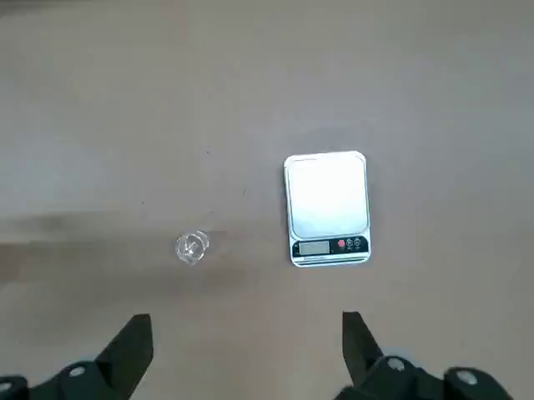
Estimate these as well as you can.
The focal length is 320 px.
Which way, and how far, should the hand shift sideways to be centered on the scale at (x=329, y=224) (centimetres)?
right by 11.6
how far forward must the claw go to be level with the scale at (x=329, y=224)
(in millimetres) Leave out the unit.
418
